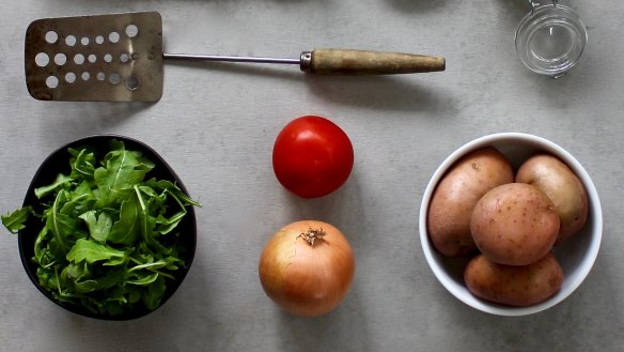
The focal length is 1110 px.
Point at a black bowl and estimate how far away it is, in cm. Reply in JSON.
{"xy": [63, 167], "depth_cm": 93.3}
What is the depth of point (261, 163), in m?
0.978
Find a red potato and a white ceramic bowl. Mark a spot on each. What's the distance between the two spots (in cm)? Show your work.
Red potato: pixel (464, 198), depth ≈ 89.4 cm
White ceramic bowl: pixel (564, 253), depth ≈ 93.8 cm
Gap in the image plane ≈ 10.2 cm
Depth gap = 93.8 - 89.4 = 4.4 cm
Total distance = √(gap in the image plane² + depth gap²) = √(10.2² + 4.4²) = 11.1 cm
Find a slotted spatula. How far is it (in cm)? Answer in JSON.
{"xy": [140, 60], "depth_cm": 96.8}
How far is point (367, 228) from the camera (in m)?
0.971
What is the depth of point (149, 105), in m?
0.980
